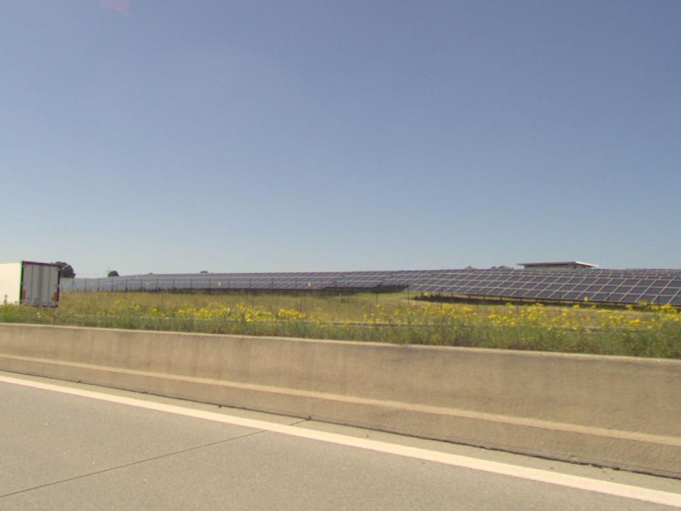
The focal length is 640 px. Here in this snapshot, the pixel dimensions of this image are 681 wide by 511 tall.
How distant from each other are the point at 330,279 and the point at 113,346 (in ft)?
183

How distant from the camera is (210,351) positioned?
8.54 metres

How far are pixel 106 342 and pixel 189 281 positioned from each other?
70.2m

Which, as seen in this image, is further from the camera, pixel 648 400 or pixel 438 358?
pixel 438 358

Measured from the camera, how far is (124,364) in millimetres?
9615

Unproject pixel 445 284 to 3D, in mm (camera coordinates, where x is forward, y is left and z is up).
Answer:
(62190, -9793, -2727)

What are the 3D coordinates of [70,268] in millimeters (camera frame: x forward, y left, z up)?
(39014, 16946, -778)

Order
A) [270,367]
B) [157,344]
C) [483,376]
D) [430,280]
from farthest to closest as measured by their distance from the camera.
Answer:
[430,280], [157,344], [270,367], [483,376]

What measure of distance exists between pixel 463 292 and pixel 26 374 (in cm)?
5027

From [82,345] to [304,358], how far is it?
15.9ft

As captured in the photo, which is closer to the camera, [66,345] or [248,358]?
[248,358]

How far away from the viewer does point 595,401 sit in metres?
5.62

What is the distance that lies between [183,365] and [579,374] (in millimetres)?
5261

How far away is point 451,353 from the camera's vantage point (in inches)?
257

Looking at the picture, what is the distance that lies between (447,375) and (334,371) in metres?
1.39

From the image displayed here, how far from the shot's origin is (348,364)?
7196mm

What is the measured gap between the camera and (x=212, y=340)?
338 inches

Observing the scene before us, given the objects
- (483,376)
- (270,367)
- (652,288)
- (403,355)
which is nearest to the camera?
(483,376)

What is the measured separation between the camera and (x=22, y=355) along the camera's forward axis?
11529 millimetres

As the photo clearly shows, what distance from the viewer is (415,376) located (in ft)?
21.9

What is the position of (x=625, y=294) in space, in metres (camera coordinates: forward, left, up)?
(51.15, -21.64, -2.99)

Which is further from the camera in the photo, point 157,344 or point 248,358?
point 157,344

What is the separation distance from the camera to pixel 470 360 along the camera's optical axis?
6373mm
